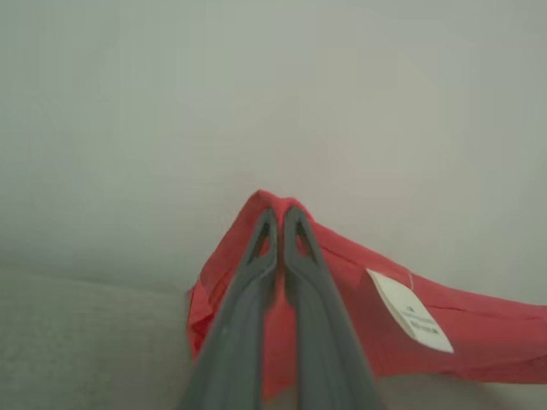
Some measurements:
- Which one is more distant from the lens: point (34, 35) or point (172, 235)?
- I'd go with point (172, 235).
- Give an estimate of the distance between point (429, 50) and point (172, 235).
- Around 35.9 centimetres.
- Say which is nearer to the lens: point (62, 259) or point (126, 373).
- Point (126, 373) sits closer.
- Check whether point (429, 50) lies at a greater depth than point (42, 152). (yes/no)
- yes
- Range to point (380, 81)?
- I'd estimate 34.3 centimetres.
